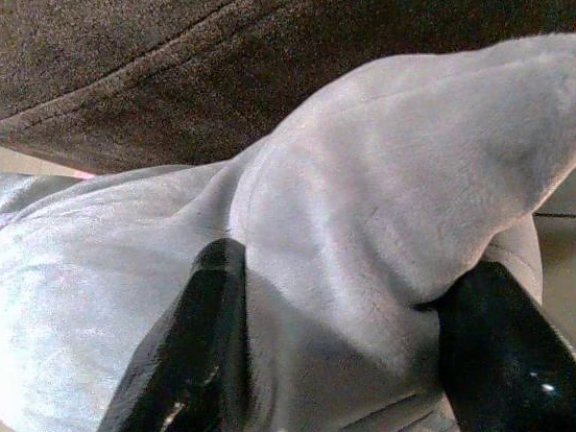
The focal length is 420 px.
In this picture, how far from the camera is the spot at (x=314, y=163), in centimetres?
7.9 centimetres
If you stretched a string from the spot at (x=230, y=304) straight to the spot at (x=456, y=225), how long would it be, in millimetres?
40 millimetres
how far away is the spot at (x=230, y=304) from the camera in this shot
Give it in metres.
0.073 metres
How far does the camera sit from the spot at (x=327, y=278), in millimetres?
72 millimetres
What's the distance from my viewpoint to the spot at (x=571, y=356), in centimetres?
6.0 centimetres
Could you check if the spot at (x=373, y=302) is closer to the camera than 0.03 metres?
no
